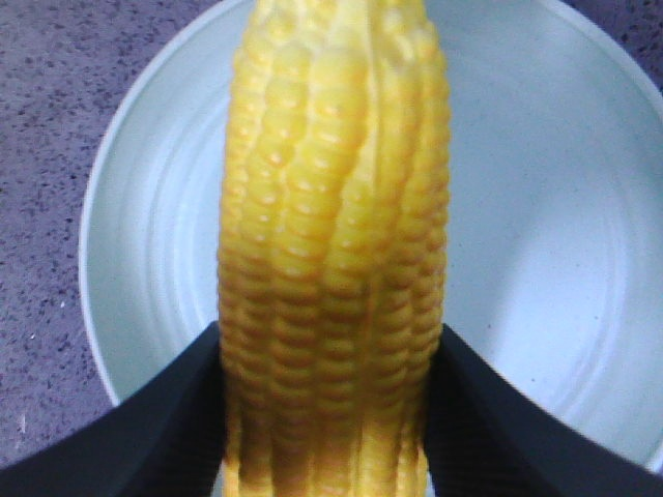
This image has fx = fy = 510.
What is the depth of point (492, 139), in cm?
16.6
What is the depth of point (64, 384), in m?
0.224
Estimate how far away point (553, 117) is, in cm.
15.9
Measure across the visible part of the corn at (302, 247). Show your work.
Actual span ≈ 4.1 cm
Edge pixels: (220, 246), (443, 250)
Span in pixels = √((443 - 220)² + (250 - 246)²) = 223 px
